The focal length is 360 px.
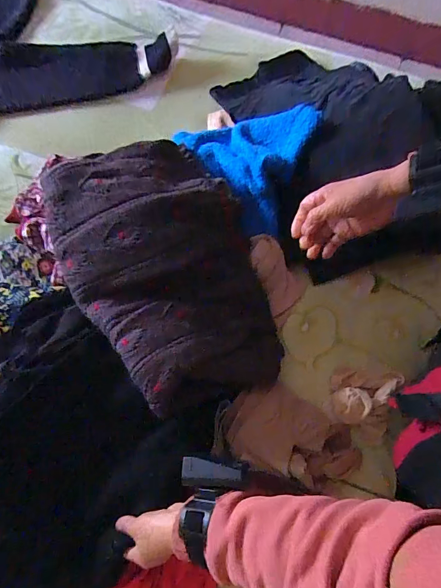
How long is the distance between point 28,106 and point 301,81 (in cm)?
58.0

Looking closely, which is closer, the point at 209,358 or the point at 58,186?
the point at 209,358

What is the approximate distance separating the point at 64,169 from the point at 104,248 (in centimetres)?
14.8

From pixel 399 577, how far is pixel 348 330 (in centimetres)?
49.8

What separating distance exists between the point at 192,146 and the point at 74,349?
1.371ft

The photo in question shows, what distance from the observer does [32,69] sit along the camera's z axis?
869 mm

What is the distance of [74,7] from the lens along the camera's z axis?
0.96m

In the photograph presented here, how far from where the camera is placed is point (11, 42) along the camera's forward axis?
2.888ft

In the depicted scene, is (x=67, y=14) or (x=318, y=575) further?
(x=67, y=14)

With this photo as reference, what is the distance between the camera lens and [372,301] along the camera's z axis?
69.1 centimetres

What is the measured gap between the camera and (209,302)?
57.9 centimetres

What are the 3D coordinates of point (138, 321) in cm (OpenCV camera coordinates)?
(-11.7, 4.8, 51.7)

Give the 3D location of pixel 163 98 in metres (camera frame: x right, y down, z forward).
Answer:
(-0.122, -0.389, 0.860)

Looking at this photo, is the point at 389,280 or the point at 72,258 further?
the point at 389,280

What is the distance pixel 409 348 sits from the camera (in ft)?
2.14

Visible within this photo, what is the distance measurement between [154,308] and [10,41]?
28.83 inches

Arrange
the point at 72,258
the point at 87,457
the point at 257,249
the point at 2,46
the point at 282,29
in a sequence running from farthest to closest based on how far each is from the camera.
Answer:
the point at 282,29, the point at 2,46, the point at 257,249, the point at 72,258, the point at 87,457

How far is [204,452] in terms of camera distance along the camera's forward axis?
49.6 centimetres

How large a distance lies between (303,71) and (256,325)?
552 millimetres

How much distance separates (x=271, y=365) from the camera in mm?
590

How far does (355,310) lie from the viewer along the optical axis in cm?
68.3

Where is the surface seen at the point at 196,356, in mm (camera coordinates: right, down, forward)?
(-33, 95, 499)

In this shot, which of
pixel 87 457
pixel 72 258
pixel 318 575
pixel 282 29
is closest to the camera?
pixel 318 575
